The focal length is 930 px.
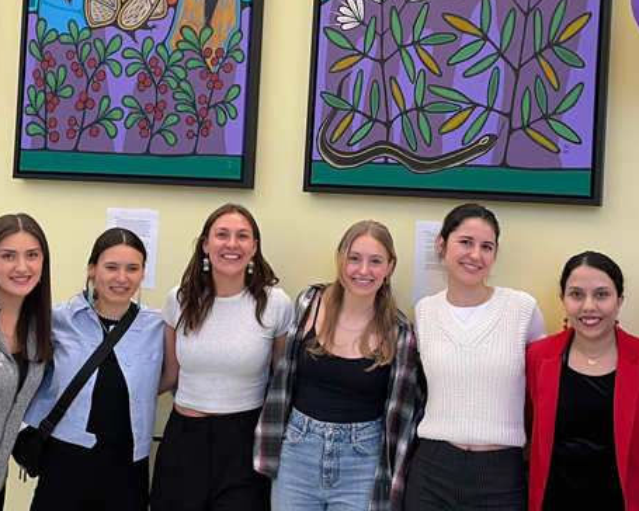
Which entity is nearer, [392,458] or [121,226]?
[392,458]

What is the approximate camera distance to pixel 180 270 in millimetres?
3196

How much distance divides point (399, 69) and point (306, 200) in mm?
522

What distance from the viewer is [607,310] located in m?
2.47

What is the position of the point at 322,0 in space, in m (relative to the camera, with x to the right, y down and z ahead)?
(0.01, -0.83, 3.02)

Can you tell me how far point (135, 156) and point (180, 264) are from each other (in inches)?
15.8

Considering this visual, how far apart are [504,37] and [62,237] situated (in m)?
1.66

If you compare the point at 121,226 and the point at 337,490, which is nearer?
the point at 337,490

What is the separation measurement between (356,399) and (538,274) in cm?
69

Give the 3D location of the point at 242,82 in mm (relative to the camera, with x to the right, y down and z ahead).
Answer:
(-257, -578, 3088)

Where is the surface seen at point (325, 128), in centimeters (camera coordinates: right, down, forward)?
(2, -41, 302)

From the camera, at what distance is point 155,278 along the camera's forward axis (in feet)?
10.6

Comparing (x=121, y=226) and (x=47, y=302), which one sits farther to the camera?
(x=121, y=226)

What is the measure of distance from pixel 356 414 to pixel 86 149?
1357 mm

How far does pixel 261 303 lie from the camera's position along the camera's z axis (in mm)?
2824

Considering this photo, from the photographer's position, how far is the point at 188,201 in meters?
3.18

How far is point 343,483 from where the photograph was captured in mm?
2660

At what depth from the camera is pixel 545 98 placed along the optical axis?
282 cm

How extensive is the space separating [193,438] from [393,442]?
588 millimetres

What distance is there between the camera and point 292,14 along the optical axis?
3093 mm

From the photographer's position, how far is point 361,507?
8.67 ft
